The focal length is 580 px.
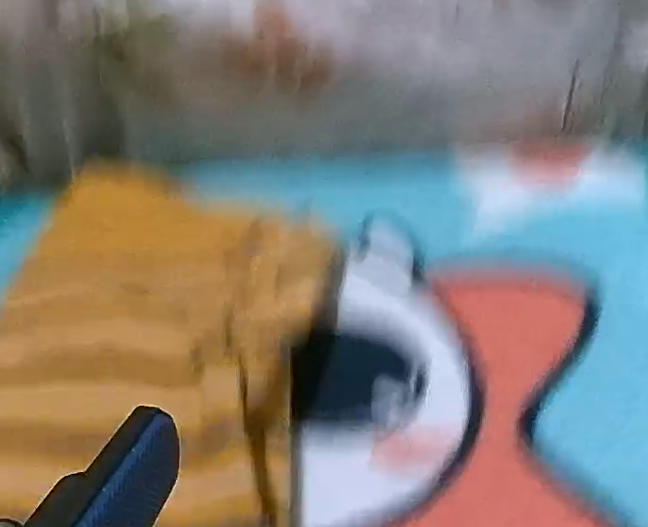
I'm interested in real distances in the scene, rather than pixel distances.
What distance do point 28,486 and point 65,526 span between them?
0.192 m

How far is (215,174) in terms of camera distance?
49.3 centimetres

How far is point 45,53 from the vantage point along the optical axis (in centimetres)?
46.6

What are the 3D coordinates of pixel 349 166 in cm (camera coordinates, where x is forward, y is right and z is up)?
(47.1, 2.0, 7.9)

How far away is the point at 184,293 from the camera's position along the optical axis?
0.997 feet

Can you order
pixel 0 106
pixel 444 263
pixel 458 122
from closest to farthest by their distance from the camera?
pixel 444 263 → pixel 458 122 → pixel 0 106

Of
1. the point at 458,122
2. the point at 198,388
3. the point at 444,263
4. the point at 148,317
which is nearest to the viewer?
the point at 198,388

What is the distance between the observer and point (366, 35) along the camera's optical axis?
0.394m

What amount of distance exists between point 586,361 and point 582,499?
0.084m

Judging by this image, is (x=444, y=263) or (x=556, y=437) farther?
(x=444, y=263)

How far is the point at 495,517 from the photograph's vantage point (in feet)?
0.770

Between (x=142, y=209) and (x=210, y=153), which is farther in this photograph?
(x=210, y=153)

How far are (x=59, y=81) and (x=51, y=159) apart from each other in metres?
0.096

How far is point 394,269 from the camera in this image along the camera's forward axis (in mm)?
372

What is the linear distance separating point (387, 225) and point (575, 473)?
0.723 feet

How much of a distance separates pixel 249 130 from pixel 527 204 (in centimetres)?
22.4

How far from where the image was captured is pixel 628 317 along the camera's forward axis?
0.303 metres

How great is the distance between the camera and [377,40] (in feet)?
1.296

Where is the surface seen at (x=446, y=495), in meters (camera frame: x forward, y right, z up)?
(0.248, 0.053, -0.107)

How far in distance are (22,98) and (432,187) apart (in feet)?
1.318

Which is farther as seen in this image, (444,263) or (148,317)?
(444,263)

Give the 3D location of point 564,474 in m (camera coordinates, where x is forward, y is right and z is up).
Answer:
(0.242, 0.108, -0.100)

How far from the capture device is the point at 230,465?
0.214m
